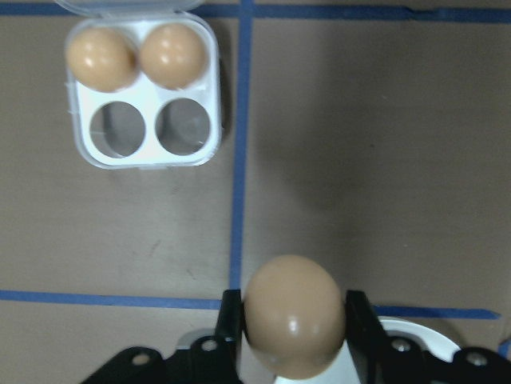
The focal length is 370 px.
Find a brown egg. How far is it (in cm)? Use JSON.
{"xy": [295, 319], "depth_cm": 13.0}
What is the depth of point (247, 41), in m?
0.272
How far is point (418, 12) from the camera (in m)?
0.263
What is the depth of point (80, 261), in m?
0.314
